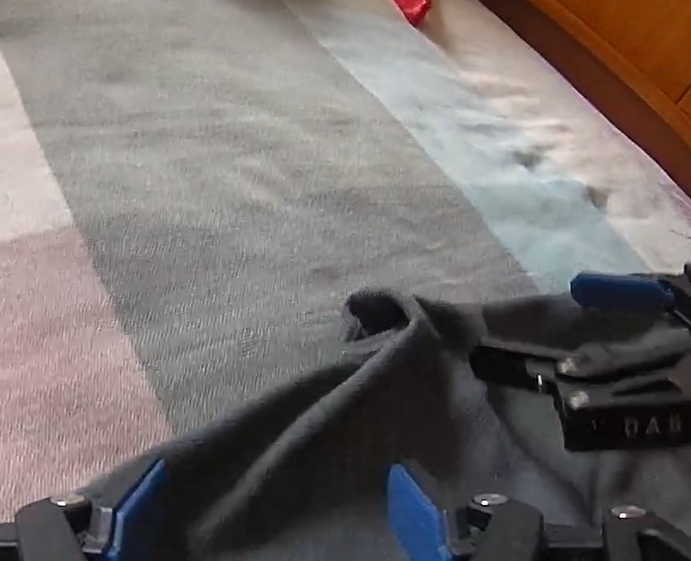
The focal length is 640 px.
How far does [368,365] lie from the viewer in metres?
0.208

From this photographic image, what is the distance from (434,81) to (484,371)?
1.103 ft

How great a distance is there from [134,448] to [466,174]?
304 mm

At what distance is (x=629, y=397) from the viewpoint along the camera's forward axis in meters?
0.195

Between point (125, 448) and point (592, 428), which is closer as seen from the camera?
point (125, 448)

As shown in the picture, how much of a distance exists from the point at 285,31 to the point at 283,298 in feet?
0.888

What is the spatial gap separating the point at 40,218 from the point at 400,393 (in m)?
0.148

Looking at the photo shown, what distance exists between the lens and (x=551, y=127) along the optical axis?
0.582 meters

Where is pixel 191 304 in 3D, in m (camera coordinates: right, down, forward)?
(-0.055, 0.009, 0.225)

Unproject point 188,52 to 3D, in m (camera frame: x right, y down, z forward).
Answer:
(-0.091, -0.137, 0.354)

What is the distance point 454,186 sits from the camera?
0.391 m

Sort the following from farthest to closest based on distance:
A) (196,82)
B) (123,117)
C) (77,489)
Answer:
(196,82) > (123,117) > (77,489)

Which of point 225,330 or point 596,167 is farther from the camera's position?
point 596,167

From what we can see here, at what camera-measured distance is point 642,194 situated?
0.598 meters

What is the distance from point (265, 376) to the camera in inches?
8.63

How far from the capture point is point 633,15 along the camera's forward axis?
756 millimetres

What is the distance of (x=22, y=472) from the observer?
0.501 ft

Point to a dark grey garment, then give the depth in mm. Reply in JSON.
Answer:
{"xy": [330, 428], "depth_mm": 187}
